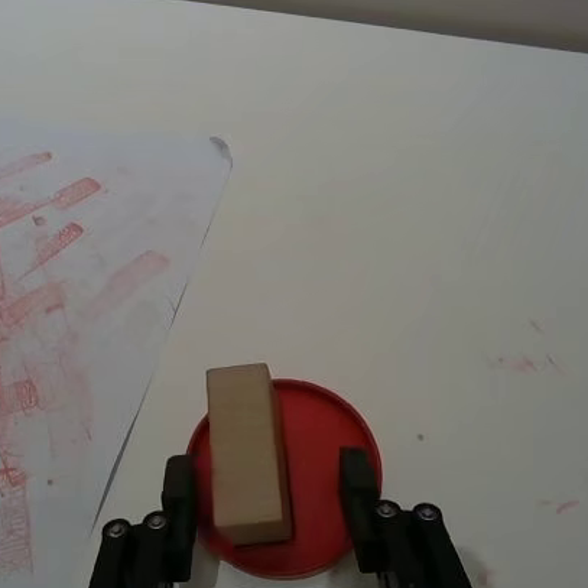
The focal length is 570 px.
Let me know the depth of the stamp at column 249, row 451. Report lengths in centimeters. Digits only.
15.2

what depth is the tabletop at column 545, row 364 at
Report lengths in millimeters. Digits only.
203

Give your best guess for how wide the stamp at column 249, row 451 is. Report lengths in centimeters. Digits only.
1.9

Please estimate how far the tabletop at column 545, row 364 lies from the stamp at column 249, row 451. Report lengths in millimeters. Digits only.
119

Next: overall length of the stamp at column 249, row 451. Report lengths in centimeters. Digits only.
4.9

